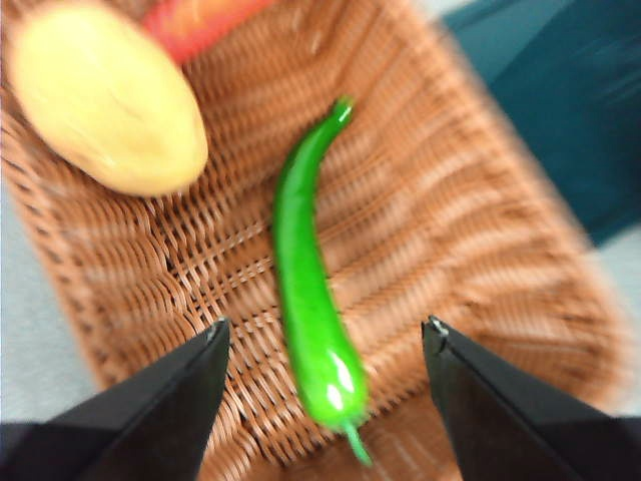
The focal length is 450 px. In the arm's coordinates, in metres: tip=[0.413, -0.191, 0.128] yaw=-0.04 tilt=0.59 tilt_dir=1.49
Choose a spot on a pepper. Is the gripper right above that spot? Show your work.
Pepper: at (307, 292)
Where the gripper would land: (323, 338)
Gap right in the picture ≈ -0.007 m
Gap up in the picture ≈ 0.022 m
Picture right, in the arm's axes = (cos(yaw), sin(yaw)) = (cos(-0.04), sin(-0.04)) = (0.999, -0.040)
Picture up, in the arm's axes = (-sin(yaw), cos(yaw)) = (0.040, 0.999)
Move = gap right × picture right + gap up × picture up = -0.007 × (0.999, -0.040) + 0.022 × (0.040, 0.999) = (-0.006, 0.022) m
Target = tip + move = (0.413, -0.191) + (-0.006, 0.022) = (0.407, -0.169) m
Length of the move = √((-0.006)² + 0.022²) = 0.023 m
Lined up (within 0.02 m)? 0.023 ≥ 0.02, so no
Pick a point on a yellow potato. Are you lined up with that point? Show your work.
Yellow potato: at (105, 101)
Where the gripper would land: (323, 338)
Gap right in the picture ≈ -0.090 m
Gap up in the picture ≈ 0.095 m
Picture right, in the arm's axes = (cos(yaw), sin(yaw)) = (cos(-0.04), sin(-0.04)) = (0.999, -0.040)
Picture up, in the arm's axes = (-sin(yaw), cos(yaw)) = (0.040, 0.999)
Move = gap right × picture right + gap up × picture up = -0.090 × (0.999, -0.040) + 0.095 × (0.040, 0.999) = (-0.086, 0.099) m
Target = tip + move = (0.413, -0.191) + (-0.086, 0.099) = (0.327, -0.092) m
Length of the move = √((-0.086)² + 0.099²) = 0.131 m
Lined up (within 0.02 m)? 0.131 ≥ 0.02, so no
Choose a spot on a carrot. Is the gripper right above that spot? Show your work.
Carrot: at (194, 17)
Where the gripper would land: (323, 338)
Gap right in the picture ≈ -0.064 m
Gap up in the picture ≈ 0.160 m
Picture right, in the arm's axes = (cos(yaw), sin(yaw)) = (cos(-0.04), sin(-0.04)) = (0.999, -0.040)
Picture up, in the arm's axes = (-sin(yaw), cos(yaw)) = (0.040, 0.999)
Move = gap right × picture right + gap up × picture up = -0.064 × (0.999, -0.040) + 0.160 × (0.040, 0.999) = (-0.058, 0.162) m
Target = tip + move = (0.413, -0.191) + (-0.058, 0.162) = (0.355, -0.029) m
Length of the move = √((-0.058)² + 0.162²) = 0.172 m
Lined up (within 0.02 m)? 0.172 ≥ 0.02, so no
